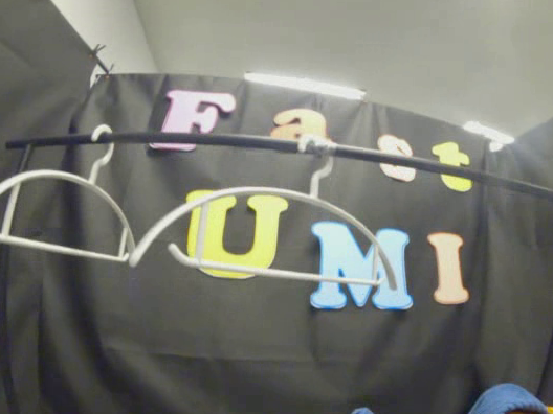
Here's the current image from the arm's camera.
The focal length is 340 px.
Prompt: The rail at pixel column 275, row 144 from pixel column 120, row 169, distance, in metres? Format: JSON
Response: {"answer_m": 0.888}

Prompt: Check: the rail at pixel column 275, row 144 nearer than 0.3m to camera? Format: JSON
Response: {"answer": false}

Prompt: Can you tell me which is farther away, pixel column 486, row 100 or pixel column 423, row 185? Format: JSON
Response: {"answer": "pixel column 486, row 100"}

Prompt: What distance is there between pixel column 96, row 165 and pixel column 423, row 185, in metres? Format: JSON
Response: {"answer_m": 1.195}

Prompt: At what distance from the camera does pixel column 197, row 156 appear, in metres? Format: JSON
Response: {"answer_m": 1.194}

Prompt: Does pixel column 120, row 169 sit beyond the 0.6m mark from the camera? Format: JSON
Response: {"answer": true}

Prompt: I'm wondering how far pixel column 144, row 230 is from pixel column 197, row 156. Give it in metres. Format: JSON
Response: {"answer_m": 0.362}

